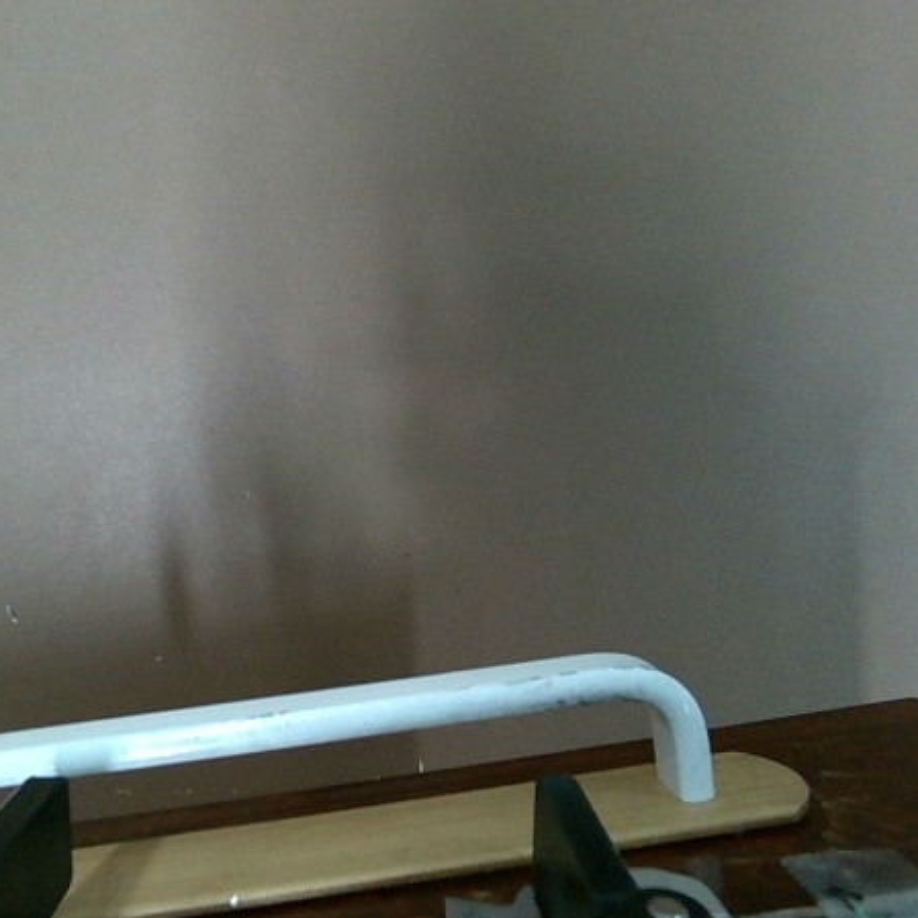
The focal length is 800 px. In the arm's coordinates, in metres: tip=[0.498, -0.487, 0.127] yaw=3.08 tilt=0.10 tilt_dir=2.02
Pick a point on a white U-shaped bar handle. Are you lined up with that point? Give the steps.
White U-shaped bar handle: at (305, 720)
Where the gripper would land: (308, 603)
Gap right in the image ≈ 0.001 m
Gap up in the image ≈ 0.019 m, after correcting for the viewing angle (in raw pixels, the point is below the landing spot)
Image right, in the arm's axes = (cos(yaw), sin(yaw)) = (cos(3.08), sin(3.08)) = (-0.998, 0.062)
Image up, in the arm's axes = (-sin(yaw), cos(yaw)) = (-0.062, -0.998)
Move = gap right × image right + gap up × image up = 0.001 × (-0.998, 0.062) + 0.019 × (-0.062, -0.998) = (-0.002, -0.019) m
New position = tip + move = (0.498, -0.487) + (-0.002, -0.019) = (0.496, -0.506) m
Length of the move = √((-0.002)² + (-0.019)²) = 0.019 m
Lined up (within 0.02 m)? 0.019 < 0.02, so yes
